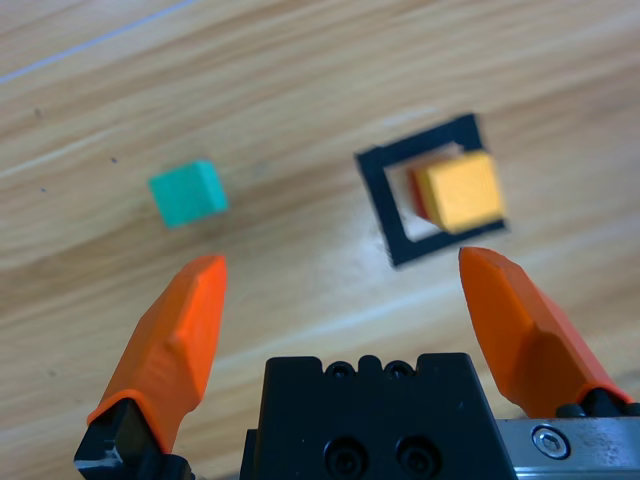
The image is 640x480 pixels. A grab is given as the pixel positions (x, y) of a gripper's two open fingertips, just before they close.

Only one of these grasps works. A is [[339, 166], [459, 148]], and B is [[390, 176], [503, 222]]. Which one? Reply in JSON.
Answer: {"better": "B", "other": "finger_hits_object"}

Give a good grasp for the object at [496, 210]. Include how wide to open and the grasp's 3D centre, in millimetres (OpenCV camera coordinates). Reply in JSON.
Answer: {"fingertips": [[434, 135], [464, 242]], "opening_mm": 79, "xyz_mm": [92, -37, 275]}

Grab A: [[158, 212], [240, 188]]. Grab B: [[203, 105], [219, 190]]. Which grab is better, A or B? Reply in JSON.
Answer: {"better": "A", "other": "finger_hits_object"}

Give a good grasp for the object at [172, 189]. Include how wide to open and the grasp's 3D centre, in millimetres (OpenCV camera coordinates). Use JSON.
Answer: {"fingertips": [[190, 232], [198, 151]], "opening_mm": 66, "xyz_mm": [-100, -41, 316]}

